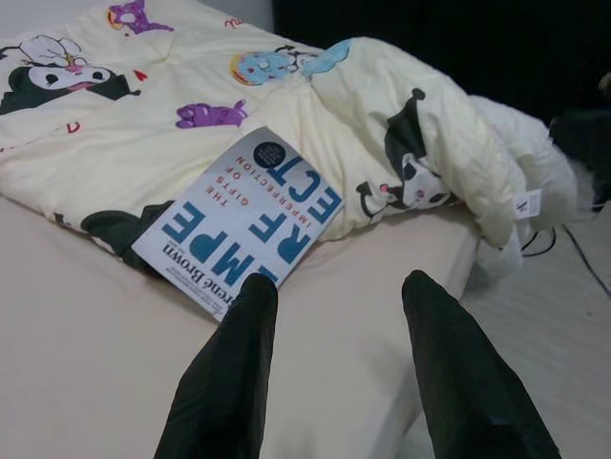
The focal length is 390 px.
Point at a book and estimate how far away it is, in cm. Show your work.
Pixel: (253, 219)
Edges: (181, 290), (305, 160)
Span in pixels = √((305 - 181)² + (290 - 160)²) = 180 px
Real span ≈ 18.5 cm
Distance from the camera = focal length · real span / span in pixels = 390 · 18.5 / 180 = 40.1 cm
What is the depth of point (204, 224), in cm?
39.9
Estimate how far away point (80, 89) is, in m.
0.62
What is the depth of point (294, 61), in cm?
72.1
